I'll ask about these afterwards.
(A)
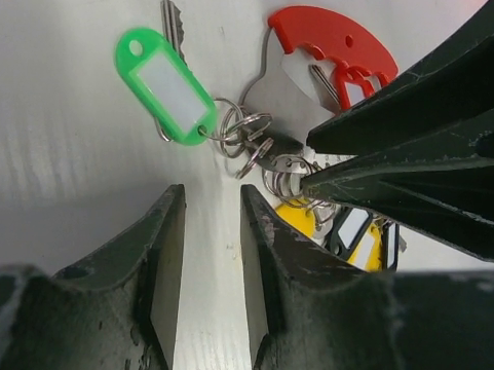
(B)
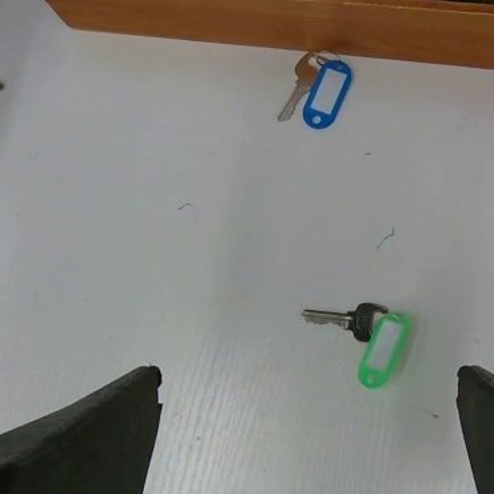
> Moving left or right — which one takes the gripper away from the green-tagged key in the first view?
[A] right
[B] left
[A]
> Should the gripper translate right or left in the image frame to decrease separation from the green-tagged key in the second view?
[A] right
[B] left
[A]
